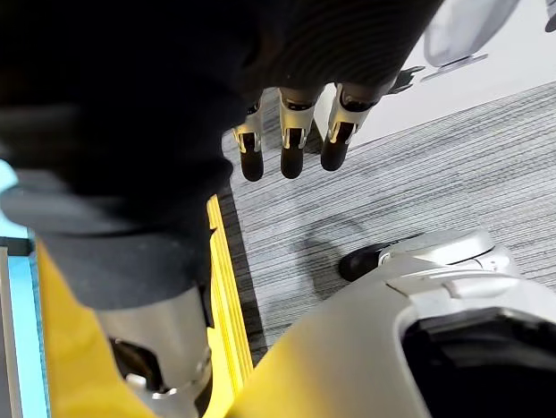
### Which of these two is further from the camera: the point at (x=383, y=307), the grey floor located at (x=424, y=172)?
grey floor located at (x=424, y=172)

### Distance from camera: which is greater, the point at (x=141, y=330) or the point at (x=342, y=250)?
point at (x=342, y=250)

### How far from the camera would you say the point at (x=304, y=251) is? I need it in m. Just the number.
0.583

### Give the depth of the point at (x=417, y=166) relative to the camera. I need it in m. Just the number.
0.529

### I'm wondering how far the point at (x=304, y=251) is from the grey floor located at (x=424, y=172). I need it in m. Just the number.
0.282

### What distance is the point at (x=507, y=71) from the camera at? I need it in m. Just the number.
0.430

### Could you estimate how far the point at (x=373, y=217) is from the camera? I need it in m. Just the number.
0.541

